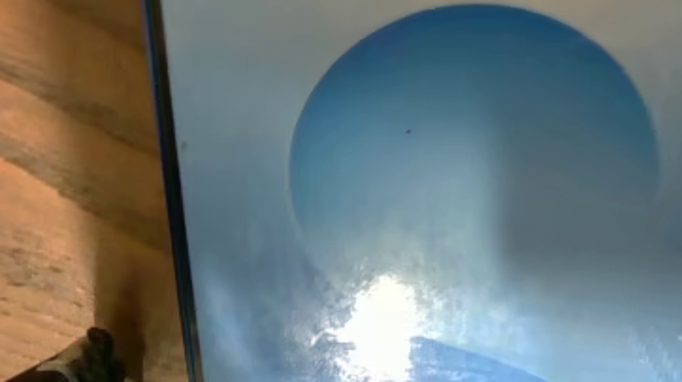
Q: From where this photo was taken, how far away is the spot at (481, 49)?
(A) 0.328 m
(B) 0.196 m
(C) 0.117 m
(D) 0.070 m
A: (D)
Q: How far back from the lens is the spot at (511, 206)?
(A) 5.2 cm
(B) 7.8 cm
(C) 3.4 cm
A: (B)
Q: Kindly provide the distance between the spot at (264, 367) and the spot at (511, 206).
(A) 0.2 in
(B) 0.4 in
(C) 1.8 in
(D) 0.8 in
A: (C)
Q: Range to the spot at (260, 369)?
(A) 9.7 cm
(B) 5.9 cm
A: (A)
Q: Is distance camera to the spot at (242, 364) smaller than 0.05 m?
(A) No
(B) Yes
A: (A)
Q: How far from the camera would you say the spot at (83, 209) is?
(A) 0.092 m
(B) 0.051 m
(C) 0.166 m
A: (A)
